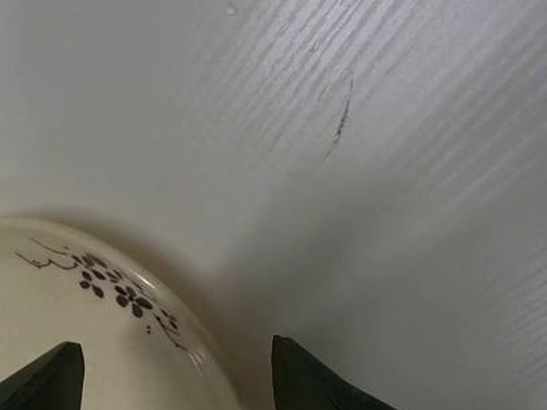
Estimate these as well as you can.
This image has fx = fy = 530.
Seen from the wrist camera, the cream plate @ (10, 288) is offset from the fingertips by 62mm left.
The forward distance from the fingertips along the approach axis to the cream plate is 40mm.
